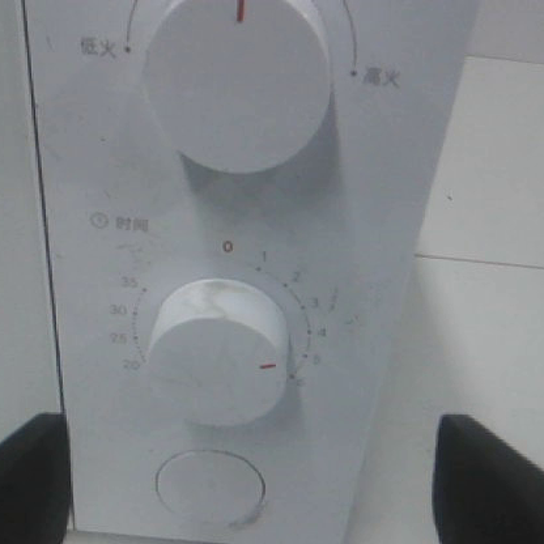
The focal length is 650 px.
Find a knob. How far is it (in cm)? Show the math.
Position in the image: (236, 68)
Edge pixels: (145, 86), (330, 86)
Apparent size = 330 − 145 = 185 px
Physical size ≈ 3.7 cm
Depth = focal length × physical size ÷ apparent size = 650 × 3.7 ÷ 185 = 13.0 cm
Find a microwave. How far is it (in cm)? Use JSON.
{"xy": [131, 216], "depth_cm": 16.3}
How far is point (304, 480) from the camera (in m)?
0.214
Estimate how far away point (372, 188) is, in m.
0.157
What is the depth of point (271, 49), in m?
0.125
